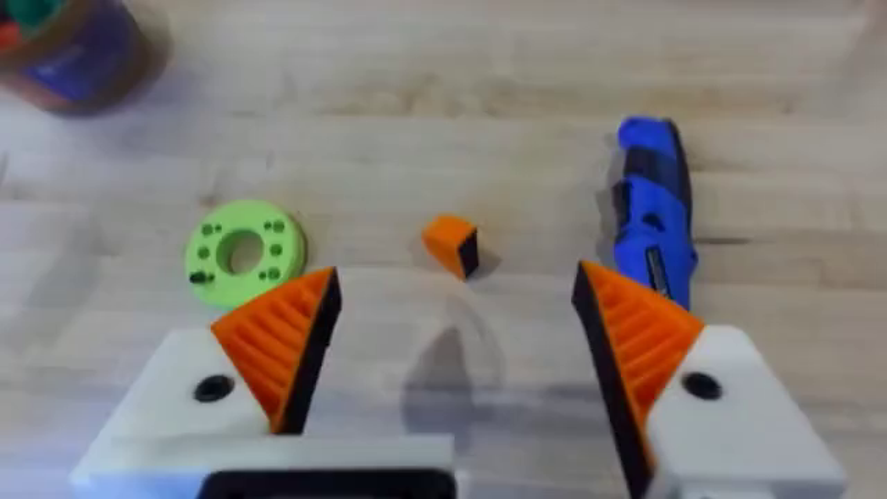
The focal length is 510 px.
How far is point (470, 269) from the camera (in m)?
0.37
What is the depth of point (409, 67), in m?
0.45
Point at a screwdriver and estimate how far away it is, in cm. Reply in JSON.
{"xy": [652, 208], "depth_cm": 35.4}
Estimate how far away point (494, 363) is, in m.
0.37
